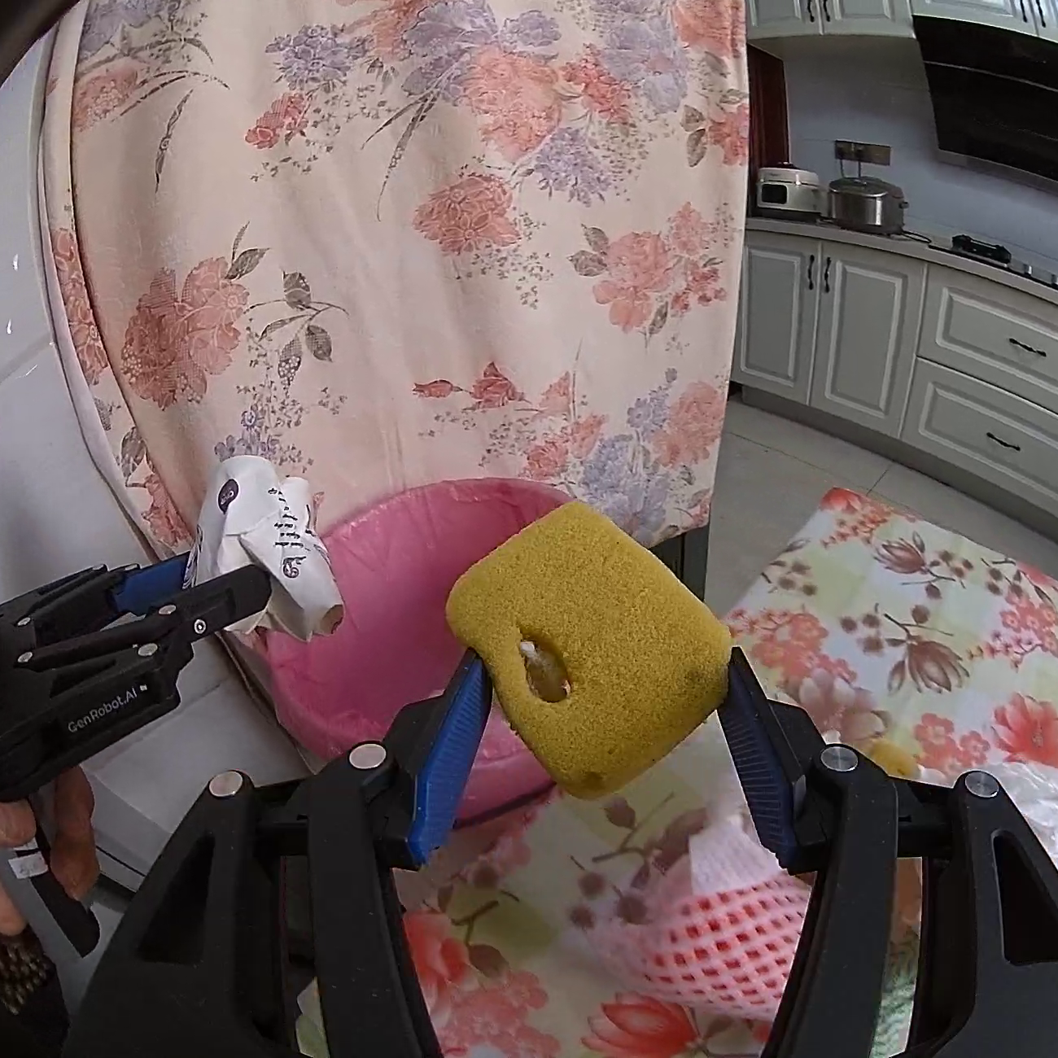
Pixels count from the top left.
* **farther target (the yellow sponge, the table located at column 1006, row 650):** The table.
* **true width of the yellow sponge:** 5.1 cm.
